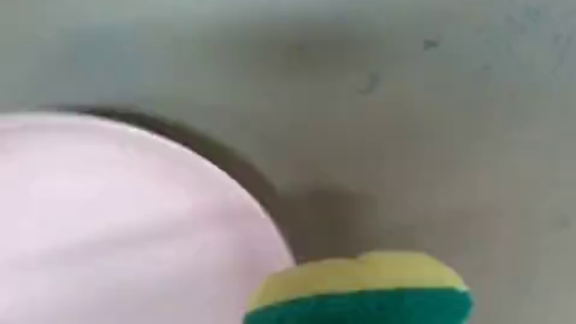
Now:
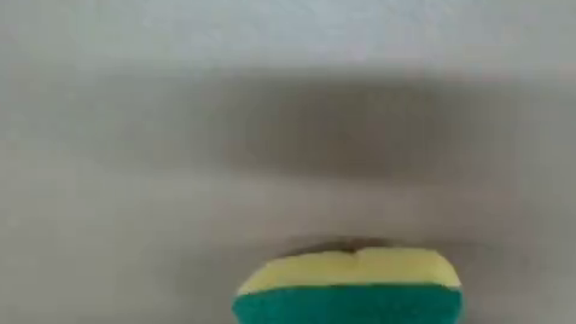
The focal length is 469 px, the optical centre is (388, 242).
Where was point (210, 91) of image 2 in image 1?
[506, 144]
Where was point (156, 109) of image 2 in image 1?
[478, 161]
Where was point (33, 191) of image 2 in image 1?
[413, 223]
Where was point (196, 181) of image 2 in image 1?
[497, 195]
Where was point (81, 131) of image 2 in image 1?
[439, 183]
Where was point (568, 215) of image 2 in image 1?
out of view
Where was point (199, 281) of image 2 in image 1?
[498, 249]
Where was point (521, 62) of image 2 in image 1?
out of view
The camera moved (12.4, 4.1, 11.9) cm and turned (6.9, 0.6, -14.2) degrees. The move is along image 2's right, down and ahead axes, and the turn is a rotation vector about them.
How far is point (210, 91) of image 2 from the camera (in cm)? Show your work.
Match in image 1: (506, 144)
Lens distortion: small
With the camera's turn undone = (506, 144) rotated by (-6.9, -0.6, 14.2) degrees = (512, 232)
Shift in x = 512 - 210 = 302 px
Pixels from centre = 512 - 388 = 124 px
Depth = (focal length * move right - pixels from centre * move ahead) / shift = (469 * 12.4 - 124 * 11.9) / 302 = (5815.6 - 1475.6) / 302 = 4340 / 302 = 14.4 cm
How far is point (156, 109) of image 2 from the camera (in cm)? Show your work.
Match in image 1: (478, 161)
Lens distortion: small
With the camera's turn undone = (478, 161) rotated by (-6.9, -0.6, 14.2) degrees = (482, 241)
Shift in x = 482 - 156 = 326 px
Pixels from centre = 482 - 388 = 94 px
Depth = (focal length * move right - pixels from centre * move ahead) / shift = (469 * 12.4 - 94 * 11.9) / 326 = (5815.6 - 1118.6) / 326 = 4697 / 326 = 14.4 cm
